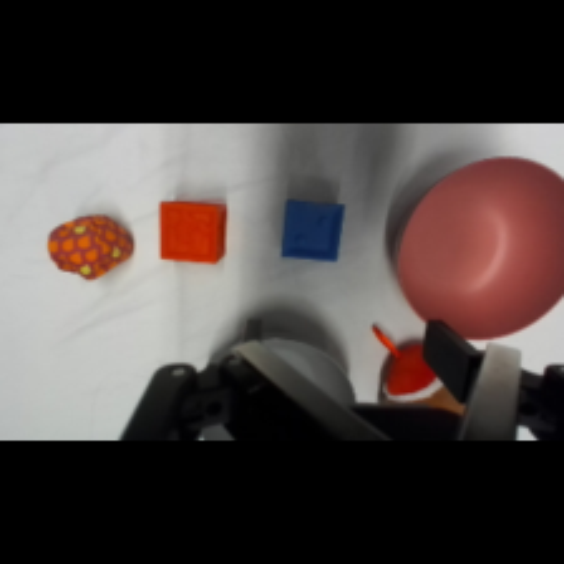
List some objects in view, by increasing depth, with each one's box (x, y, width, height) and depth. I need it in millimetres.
- orange patterned beanbag: [48, 217, 85, 62], 297 mm
- red cube: [161, 201, 66, 63], 298 mm
- blue cube: [282, 199, 63, 63], 299 mm
- pink bowl: [398, 159, 166, 181], 349 mm

